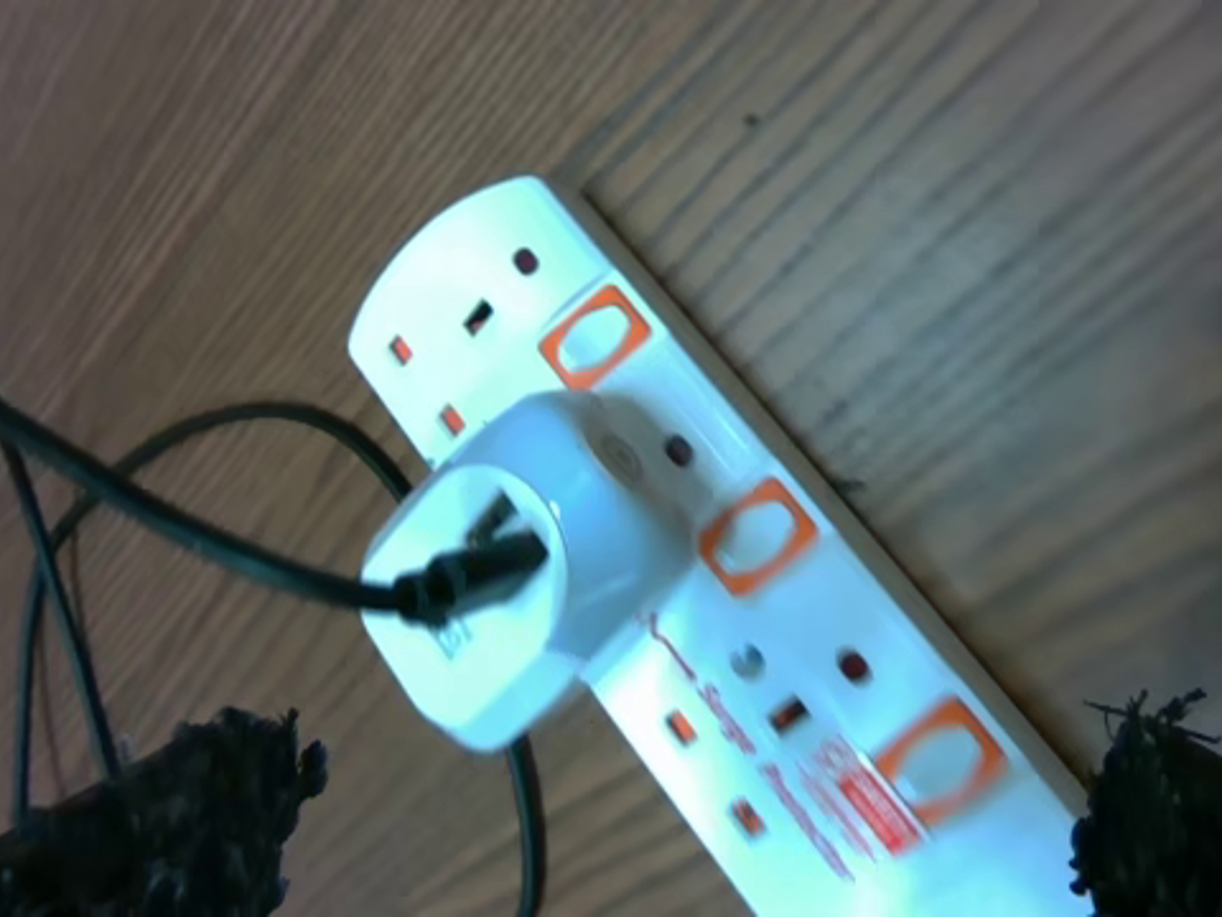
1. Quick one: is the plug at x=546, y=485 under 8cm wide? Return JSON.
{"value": true}
